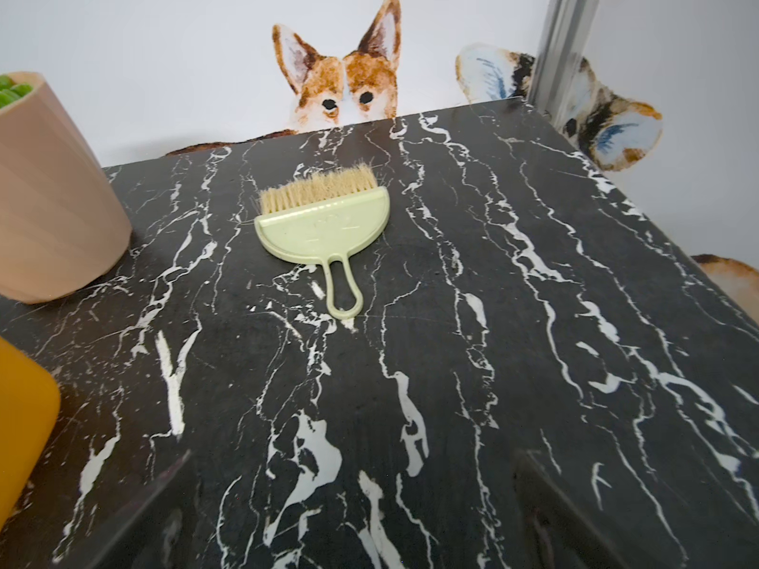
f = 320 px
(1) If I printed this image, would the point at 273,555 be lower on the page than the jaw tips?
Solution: Yes.
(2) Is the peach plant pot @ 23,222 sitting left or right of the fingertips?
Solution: Left.
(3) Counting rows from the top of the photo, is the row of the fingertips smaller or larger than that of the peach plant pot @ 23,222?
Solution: Larger.
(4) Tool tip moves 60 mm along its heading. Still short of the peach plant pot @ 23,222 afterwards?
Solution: yes
